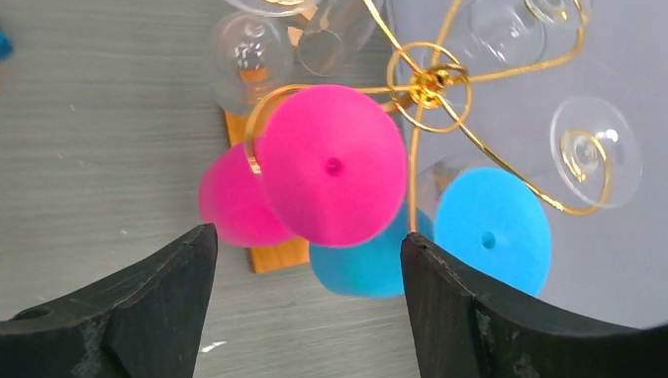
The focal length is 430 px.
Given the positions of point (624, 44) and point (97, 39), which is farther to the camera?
point (97, 39)

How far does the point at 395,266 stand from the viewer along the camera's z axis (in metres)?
0.284

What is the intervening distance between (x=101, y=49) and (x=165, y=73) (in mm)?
76

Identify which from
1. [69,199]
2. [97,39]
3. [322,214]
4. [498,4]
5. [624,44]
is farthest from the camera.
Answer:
[97,39]

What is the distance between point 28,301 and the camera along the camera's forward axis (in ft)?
1.397

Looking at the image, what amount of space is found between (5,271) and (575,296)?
57.9 cm

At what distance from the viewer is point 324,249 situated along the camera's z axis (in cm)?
33.0

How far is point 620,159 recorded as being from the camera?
26.8cm

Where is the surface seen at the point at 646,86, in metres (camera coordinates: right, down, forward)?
(0.257, -0.084, 0.361)

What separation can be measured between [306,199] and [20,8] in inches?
19.02

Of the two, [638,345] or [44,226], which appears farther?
[44,226]

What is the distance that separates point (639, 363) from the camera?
0.150 feet

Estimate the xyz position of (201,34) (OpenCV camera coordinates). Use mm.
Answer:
(-170, -198, 537)

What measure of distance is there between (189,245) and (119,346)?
0.148 feet

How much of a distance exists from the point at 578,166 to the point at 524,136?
23.0 cm

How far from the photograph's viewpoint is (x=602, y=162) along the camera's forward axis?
0.265 metres

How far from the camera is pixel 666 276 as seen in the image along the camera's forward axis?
358 millimetres

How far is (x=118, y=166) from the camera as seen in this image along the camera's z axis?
0.477m

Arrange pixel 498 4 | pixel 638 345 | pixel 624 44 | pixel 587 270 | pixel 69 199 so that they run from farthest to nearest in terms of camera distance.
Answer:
pixel 69 199, pixel 587 270, pixel 624 44, pixel 498 4, pixel 638 345

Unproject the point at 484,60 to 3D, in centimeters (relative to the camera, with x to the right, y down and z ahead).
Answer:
(11.0, -9.4, 31.9)

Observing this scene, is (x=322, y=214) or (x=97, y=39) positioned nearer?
(x=322, y=214)

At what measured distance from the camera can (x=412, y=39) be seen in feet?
2.094

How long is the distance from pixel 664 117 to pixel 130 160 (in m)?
0.517
